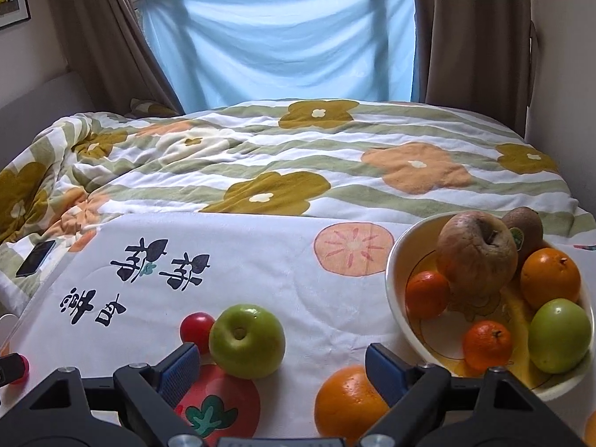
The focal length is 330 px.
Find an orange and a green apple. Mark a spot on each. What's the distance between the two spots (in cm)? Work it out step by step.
Orange: pixel (550, 275), depth ≈ 19.3 cm
Green apple: pixel (247, 338), depth ≈ 20.5 cm
Difference across the image ≈ 23.8 cm
Depth difference = 20.5 - 19.3 = 1.2 cm
Straight-line distance = √(difference across the image² + depth difference²) = √(23.8² + 1.2²) = 23.8 cm
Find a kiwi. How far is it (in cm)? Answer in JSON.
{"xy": [525, 227], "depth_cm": 22.9}
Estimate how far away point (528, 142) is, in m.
1.006
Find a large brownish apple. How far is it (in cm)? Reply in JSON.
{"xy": [477, 251], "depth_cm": 20.6}
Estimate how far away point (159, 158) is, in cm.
99.3
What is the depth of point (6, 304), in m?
0.608
